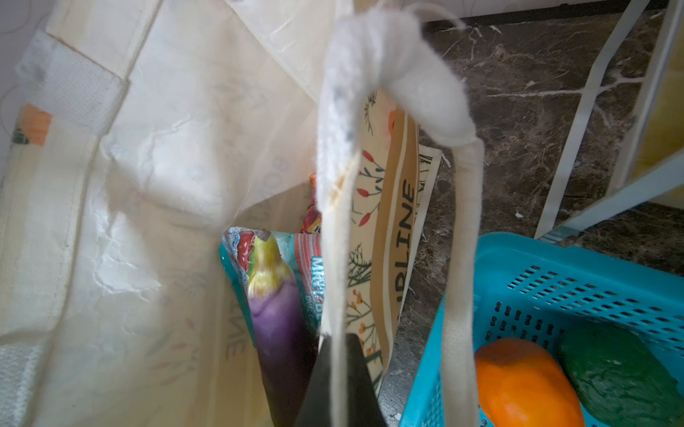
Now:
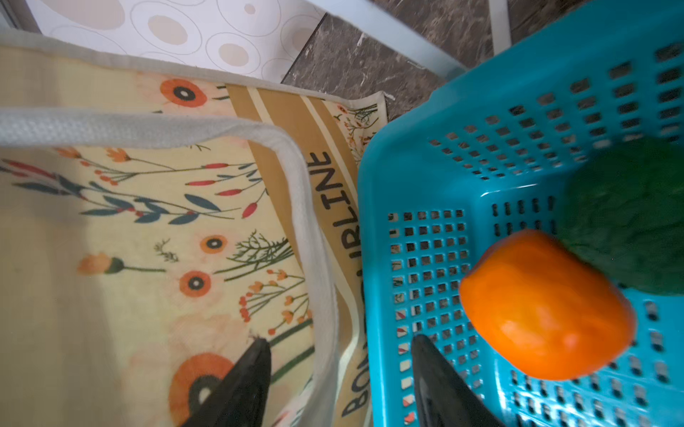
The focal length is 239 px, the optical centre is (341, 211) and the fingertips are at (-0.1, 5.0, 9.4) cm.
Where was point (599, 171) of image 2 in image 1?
[615, 346]
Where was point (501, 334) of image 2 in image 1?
[516, 418]
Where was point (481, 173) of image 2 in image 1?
[514, 284]
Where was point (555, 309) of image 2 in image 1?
[561, 419]
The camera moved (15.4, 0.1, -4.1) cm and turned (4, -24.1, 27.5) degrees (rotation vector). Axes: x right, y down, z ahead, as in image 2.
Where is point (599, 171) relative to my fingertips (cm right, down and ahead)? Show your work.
In image 1: (615, 346)
Lens distortion: small
Without the rotation = (615, 346) rotated by (-4, 24.1, -27.5) degrees = (1308, 173)
Disparity in x = 1308 - 599 = 709 px
Pixels from centre = 1308 - 341 = 967 px
Depth = (focal length × move right - pixels from centre × move ahead) / disparity = (239 × 15.4 - 967 × (-4.1)) / 709 = (3680.6 - (-3964.7)) / 709 = 7645.3 / 709 = 10.8 cm
Right of the camera = (x - centre x) × depth / focal length = (599 - 341) × 10.8 / 239 = 11.7 cm
Down from the camera = (y - centre y) × depth / focal length = (171 - 211) × 10.8 / 239 = -1.8 cm
From the fingertips = (right, down, depth) - fingertips = (11.7, -1.8, 10.8) - (-0.1, 5.0, 9.4) = (11.8, -6.8, 1.4) cm
If I closed now, would that point be between the fingertips? no
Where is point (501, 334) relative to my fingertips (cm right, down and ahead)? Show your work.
In image 1: (516, 418)
Lens distortion: small
Without the rotation = (516, 418) rotated by (-4, 24.1, -27.5) degrees = (1002, 402)
Disparity in x = 1002 - 501 = 501 px
Pixels from centre = 1002 - 341 = 661 px
Depth = (focal length × move right - pixels from centre × move ahead) / disparity = (239 × 15.4 - 661 × (-4.1)) / 501 = (3680.6 - (-2710.1)) / 501 = 6390.7 / 501 = 12.8 cm
Right of the camera ≈ 8.6 cm
Down from the camera ≈ 6.2 cm
From the fingertips = (right, down, depth) - fingertips = (8.6, 6.2, 12.8) - (-0.1, 5.0, 9.4) = (8.7, 1.2, 3.4) cm
If I closed now, would that point be between the fingertips? no
